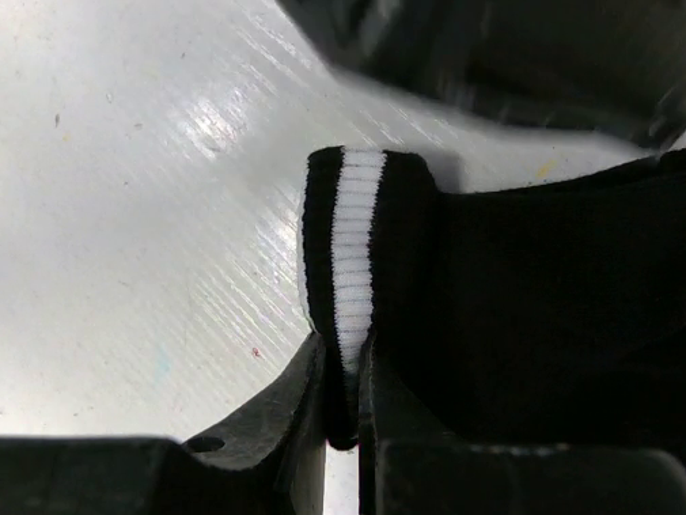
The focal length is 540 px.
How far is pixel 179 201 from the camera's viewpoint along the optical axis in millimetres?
181

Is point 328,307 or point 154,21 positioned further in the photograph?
point 154,21

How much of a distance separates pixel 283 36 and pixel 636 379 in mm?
139

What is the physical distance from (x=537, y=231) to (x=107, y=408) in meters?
0.164

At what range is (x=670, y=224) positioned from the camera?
0.128 m

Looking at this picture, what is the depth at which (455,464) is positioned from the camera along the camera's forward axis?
32mm

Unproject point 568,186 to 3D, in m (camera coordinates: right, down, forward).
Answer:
(0.060, -0.019, 0.140)

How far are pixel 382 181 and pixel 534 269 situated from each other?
47mm

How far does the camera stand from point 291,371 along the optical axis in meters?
0.111

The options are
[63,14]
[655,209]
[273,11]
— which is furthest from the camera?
[63,14]

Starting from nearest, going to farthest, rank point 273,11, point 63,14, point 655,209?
point 655,209, point 273,11, point 63,14

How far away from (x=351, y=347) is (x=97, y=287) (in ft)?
0.367

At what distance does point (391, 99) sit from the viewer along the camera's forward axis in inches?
6.08

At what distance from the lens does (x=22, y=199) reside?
20.2 centimetres

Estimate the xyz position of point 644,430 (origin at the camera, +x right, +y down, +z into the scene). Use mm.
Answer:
(79, 45, 134)

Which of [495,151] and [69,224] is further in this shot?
[69,224]

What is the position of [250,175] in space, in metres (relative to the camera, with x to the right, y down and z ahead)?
(-0.029, -0.026, 0.171)

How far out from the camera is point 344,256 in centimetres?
13.3

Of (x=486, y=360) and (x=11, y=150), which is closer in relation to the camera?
(x=486, y=360)

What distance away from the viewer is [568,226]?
5.41 inches

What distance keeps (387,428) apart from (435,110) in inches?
3.89

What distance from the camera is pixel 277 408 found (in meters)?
0.090
